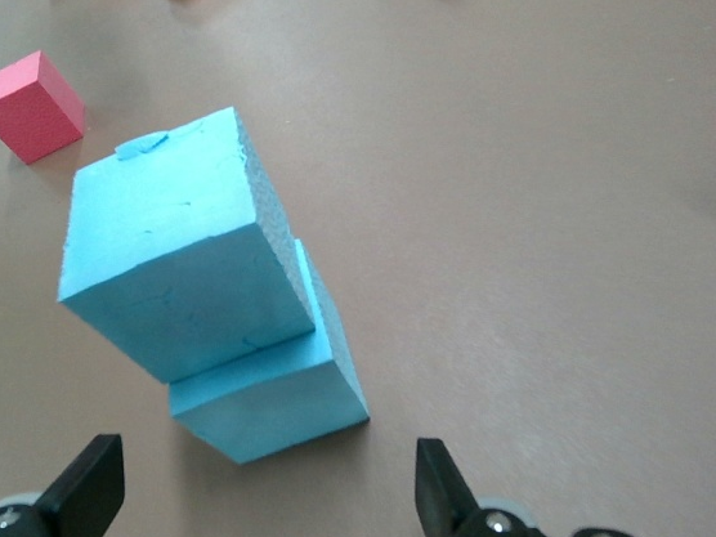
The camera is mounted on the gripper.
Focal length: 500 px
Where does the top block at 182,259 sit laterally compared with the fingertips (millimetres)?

Left: 23 mm

